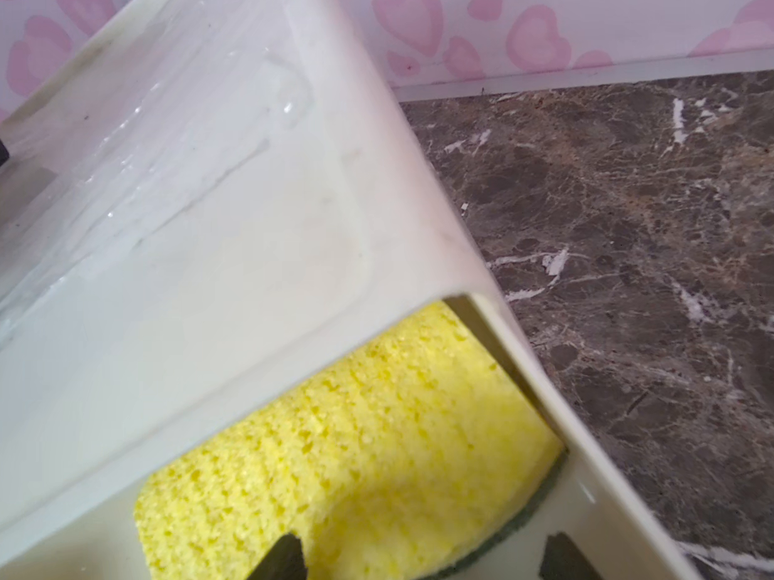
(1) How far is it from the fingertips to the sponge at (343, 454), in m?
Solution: 0.031 metres
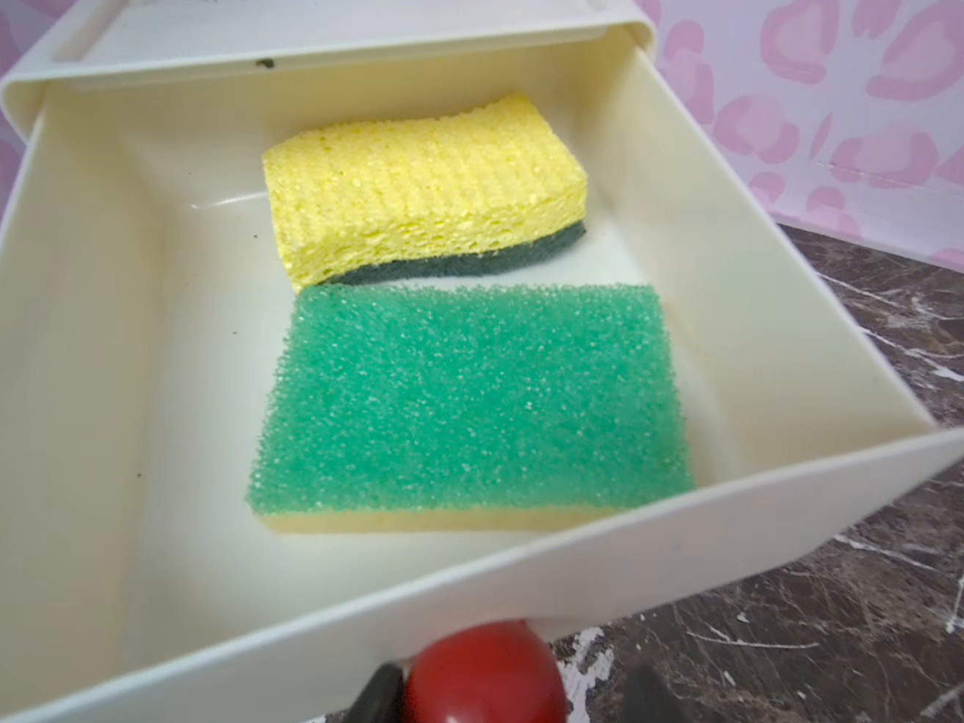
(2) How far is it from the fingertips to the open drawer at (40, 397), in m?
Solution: 0.129 metres
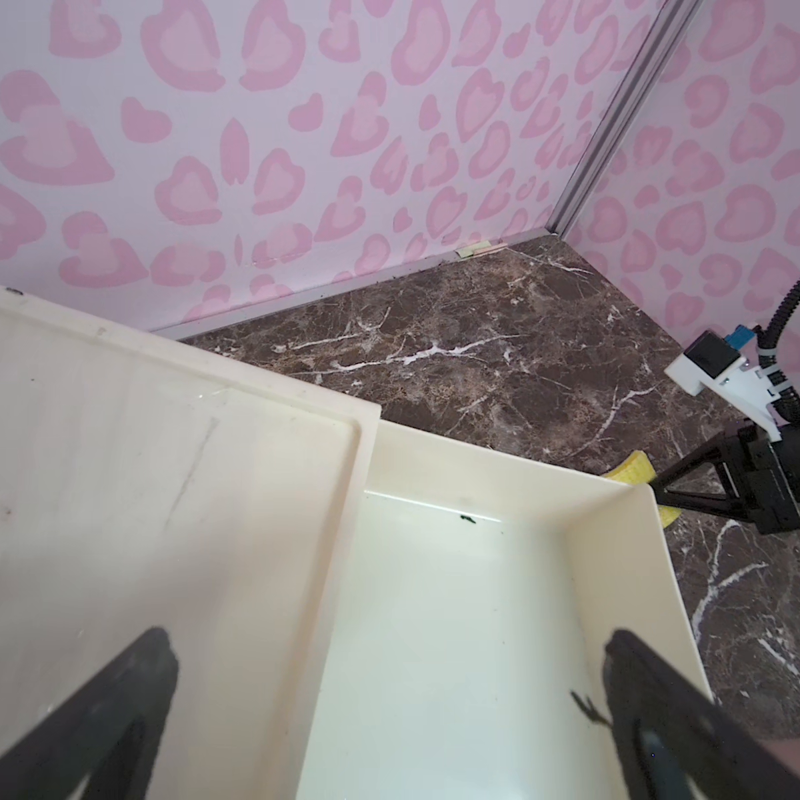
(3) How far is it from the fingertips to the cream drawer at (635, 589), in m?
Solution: 0.177 metres
